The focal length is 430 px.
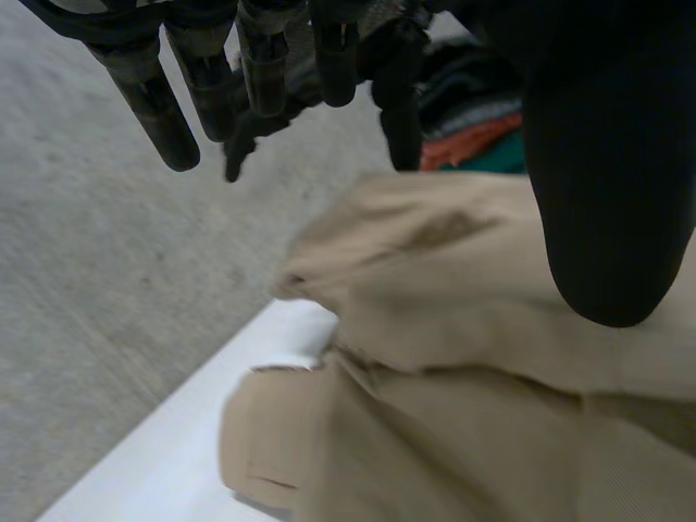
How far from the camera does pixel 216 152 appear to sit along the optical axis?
0.697m

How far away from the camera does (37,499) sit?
521mm

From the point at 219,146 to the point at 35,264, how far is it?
1.030ft

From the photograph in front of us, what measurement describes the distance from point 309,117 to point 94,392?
0.576m

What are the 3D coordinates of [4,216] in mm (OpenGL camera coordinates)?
(-430, 60, -529)

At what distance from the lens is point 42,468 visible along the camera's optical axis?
0.527 m

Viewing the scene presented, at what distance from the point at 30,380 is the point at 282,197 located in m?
0.450

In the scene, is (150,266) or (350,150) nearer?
(150,266)

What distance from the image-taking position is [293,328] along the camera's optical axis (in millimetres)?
600

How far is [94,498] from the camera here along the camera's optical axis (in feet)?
1.616

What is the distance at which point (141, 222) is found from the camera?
622 mm

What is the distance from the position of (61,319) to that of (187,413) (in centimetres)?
20.7

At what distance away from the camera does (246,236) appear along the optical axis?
2.352 feet

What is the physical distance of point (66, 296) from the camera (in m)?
0.559

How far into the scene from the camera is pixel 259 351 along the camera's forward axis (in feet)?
1.950

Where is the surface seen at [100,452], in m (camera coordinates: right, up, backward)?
(-0.331, -0.251, -0.563)

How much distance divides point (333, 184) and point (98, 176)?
40.2 centimetres

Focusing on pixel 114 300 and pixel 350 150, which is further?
pixel 350 150

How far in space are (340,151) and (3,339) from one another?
61.5cm

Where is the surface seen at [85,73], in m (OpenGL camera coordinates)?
(-0.371, 0.270, -0.596)

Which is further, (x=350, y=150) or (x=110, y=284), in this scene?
(x=350, y=150)
